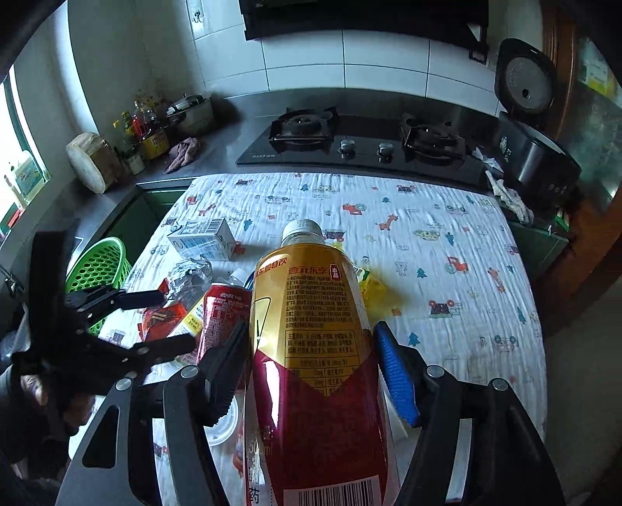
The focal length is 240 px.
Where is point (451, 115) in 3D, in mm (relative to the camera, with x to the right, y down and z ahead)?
(564, -594, 690)

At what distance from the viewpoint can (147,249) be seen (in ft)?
1.43

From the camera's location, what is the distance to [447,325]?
0.28 meters

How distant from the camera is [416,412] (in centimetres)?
5.9

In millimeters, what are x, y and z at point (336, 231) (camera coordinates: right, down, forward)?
(46, -58, 405)

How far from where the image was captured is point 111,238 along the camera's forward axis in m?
0.46

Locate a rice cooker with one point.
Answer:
[533, 156]

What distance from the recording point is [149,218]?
0.79m

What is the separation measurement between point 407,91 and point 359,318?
979 millimetres

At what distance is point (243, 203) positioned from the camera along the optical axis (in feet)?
1.58

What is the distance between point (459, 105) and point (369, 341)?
1026 mm

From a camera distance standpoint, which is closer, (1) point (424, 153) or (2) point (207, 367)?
(2) point (207, 367)

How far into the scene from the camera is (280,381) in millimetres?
81

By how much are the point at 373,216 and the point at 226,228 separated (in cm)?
25.7

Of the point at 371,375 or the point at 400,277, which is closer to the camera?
the point at 371,375

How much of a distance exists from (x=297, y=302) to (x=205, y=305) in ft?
0.55

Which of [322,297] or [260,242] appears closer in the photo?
[322,297]

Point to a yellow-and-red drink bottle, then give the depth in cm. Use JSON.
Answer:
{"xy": [311, 343], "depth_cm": 8.9}

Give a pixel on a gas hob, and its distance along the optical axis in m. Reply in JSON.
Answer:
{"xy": [362, 144], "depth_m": 0.635}

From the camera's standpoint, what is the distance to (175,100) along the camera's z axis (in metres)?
0.87
